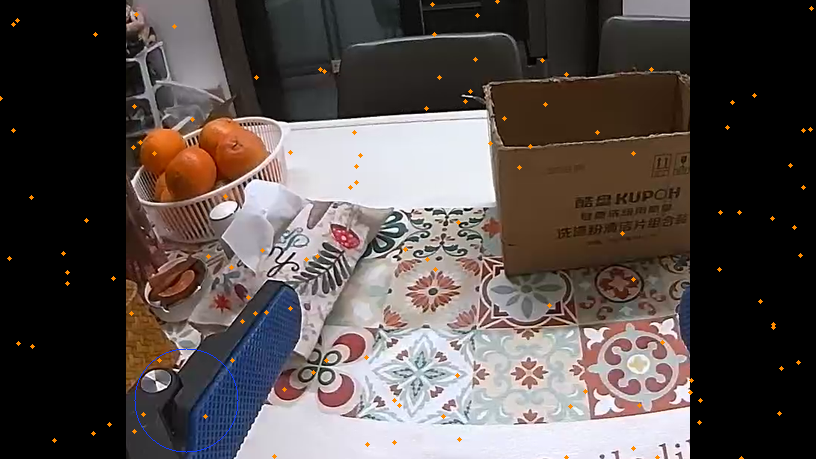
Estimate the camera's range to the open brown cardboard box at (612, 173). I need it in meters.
0.364m or so.
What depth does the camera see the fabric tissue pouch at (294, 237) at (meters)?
Looks like 0.459m.
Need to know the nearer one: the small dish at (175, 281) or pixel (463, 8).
The small dish at (175, 281) is nearer the lens.
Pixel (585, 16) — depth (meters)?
1.542m or so.
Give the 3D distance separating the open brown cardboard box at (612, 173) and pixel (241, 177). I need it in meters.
I'd say 0.438m.
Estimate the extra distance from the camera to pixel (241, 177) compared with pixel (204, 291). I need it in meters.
Pixel (241, 177) is 0.083m farther back.
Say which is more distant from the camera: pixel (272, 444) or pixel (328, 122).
pixel (328, 122)
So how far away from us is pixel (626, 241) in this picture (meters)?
That's 0.413m.
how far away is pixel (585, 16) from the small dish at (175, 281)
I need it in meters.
Somewhere around 1.669m.
